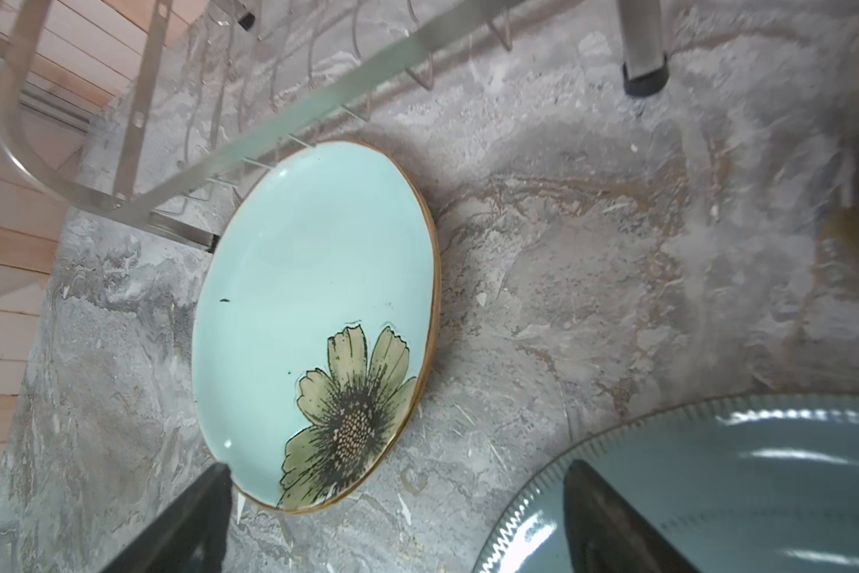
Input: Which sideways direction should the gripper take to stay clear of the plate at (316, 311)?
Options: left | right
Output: right
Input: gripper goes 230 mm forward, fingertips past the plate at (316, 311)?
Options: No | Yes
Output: Yes
